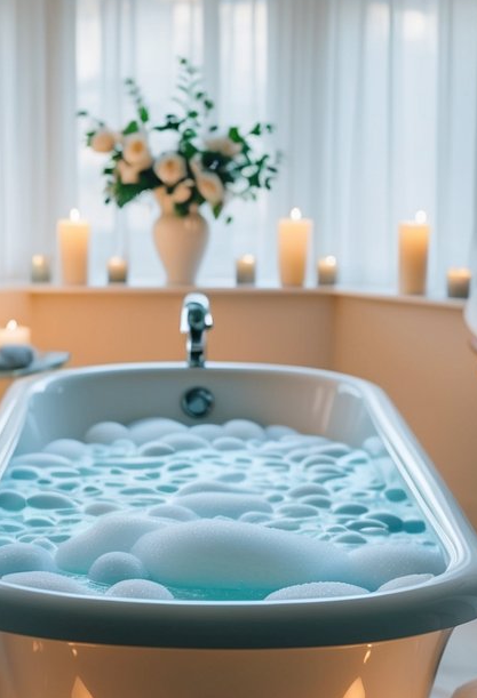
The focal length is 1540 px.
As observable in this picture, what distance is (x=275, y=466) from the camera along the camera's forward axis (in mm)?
3384

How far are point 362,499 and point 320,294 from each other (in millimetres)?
1488

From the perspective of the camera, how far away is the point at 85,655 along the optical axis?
1966 millimetres

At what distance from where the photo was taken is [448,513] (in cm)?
247

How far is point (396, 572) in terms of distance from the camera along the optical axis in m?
2.37

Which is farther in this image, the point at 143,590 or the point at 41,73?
the point at 41,73

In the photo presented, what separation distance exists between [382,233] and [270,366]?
28.7 inches

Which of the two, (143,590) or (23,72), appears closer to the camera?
(143,590)

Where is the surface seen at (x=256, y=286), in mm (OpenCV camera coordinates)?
(53, -183, 4484)

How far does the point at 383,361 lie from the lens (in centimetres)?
436

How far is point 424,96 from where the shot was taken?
4.35 m

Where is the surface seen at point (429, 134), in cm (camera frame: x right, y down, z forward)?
(54, -61, 435)

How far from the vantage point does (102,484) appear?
124 inches

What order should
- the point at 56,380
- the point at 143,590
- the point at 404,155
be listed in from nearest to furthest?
the point at 143,590 → the point at 56,380 → the point at 404,155

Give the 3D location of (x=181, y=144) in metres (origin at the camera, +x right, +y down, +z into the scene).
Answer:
(-0.16, -0.58, 4.32)

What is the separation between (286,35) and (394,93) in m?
0.37

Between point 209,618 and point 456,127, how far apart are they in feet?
8.77

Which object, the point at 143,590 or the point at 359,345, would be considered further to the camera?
the point at 359,345

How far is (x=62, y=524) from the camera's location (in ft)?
9.15

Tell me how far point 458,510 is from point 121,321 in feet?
6.75

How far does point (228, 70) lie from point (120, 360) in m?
0.90

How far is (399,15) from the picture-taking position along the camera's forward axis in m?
4.32

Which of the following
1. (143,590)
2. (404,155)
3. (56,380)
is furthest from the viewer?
(404,155)
